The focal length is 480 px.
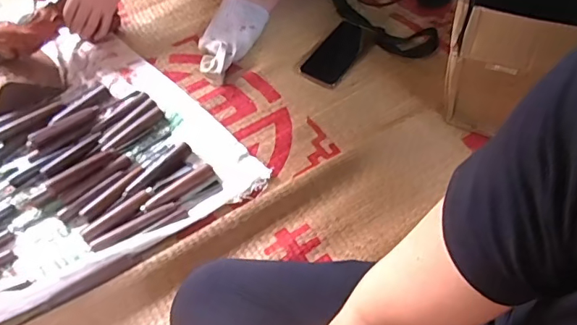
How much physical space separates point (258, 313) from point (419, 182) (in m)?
0.34

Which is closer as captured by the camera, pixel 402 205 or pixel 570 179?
pixel 570 179

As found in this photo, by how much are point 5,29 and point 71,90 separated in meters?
0.13

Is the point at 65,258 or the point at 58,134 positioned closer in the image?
the point at 65,258

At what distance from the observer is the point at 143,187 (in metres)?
0.72

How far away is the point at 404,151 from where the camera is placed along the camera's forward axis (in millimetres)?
733

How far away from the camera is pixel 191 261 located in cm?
65.0

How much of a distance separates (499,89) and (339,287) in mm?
372

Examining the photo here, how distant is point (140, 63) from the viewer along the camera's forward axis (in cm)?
87.6

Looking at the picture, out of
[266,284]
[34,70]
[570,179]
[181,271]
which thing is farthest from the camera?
[34,70]

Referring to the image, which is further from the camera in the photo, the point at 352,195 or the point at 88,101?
the point at 88,101

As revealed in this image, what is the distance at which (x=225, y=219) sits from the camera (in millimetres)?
668

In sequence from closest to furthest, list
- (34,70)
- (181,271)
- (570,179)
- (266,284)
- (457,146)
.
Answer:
(570,179), (266,284), (181,271), (457,146), (34,70)

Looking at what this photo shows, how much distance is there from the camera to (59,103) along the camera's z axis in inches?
31.98

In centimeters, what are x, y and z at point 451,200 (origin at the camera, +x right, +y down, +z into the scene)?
(9.6, 2.2, 27.5)

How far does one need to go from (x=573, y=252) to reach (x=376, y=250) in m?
0.46

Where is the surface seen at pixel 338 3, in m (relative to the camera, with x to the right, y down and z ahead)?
(0.100, -0.311, 0.926)

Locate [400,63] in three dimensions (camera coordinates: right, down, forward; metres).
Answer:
(0.202, -0.177, 0.837)

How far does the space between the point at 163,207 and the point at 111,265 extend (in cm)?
10.3

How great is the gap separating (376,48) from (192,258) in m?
0.49

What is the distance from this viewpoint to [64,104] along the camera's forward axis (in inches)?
32.06

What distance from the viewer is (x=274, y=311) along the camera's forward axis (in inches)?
19.36

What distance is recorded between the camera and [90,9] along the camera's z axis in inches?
32.92
